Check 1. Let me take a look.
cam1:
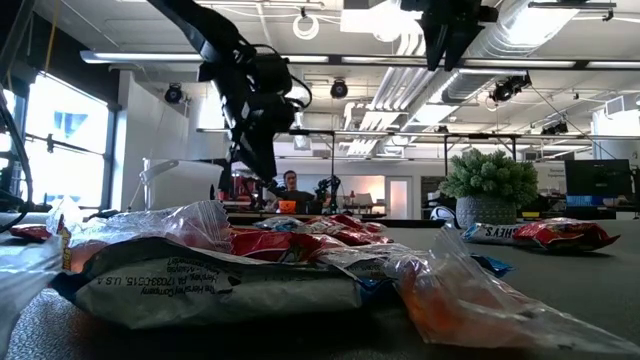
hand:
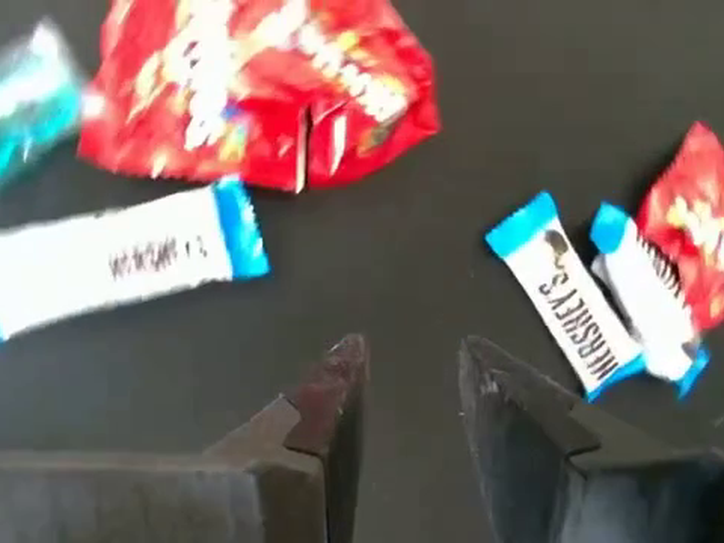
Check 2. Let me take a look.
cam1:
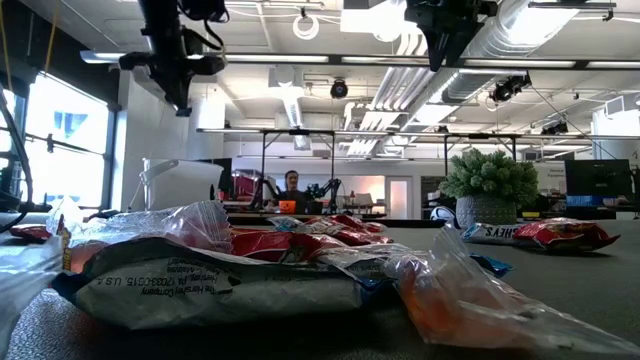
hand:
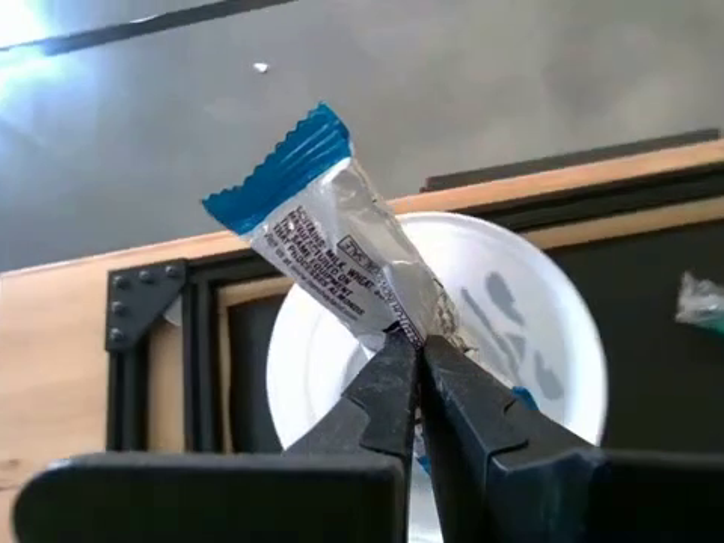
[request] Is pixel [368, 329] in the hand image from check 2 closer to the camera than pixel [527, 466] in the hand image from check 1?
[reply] no
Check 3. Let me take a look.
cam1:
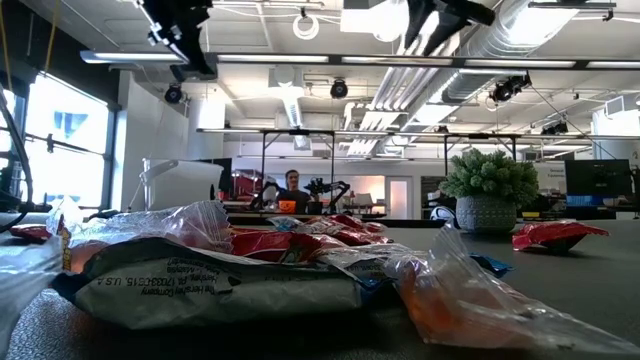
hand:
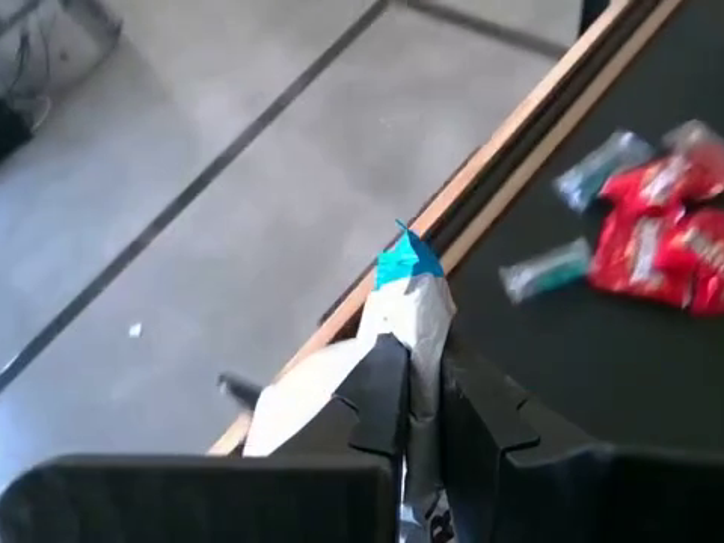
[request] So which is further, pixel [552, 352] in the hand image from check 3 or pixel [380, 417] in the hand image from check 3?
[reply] pixel [552, 352] in the hand image from check 3
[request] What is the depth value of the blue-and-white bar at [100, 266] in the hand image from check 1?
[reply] about 15.8 centimeters
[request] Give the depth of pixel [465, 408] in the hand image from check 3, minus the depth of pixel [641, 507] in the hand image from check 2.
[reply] 3.9 centimeters
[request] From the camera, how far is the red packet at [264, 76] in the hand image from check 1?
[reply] about 16.7 centimeters
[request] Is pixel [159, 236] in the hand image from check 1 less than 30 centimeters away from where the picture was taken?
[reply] yes
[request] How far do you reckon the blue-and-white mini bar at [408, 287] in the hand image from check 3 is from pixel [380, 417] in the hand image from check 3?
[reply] about 4.0 centimeters
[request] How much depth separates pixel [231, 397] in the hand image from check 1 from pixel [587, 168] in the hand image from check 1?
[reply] about 4.2 centimeters
